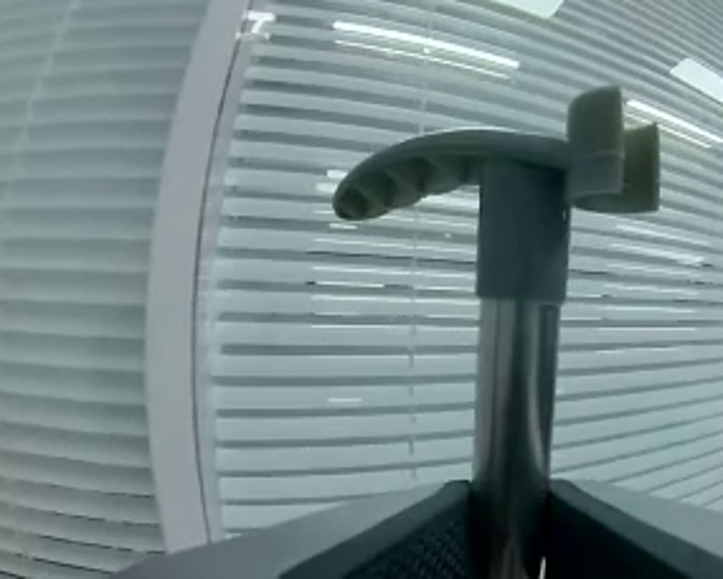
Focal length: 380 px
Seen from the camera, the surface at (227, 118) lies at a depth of 27 cm.
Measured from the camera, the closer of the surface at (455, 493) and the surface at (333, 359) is the surface at (455, 493).
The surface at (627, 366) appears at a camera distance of 27 cm.
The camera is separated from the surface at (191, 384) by 26 cm.
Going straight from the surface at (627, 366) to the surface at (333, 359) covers 25 cm.
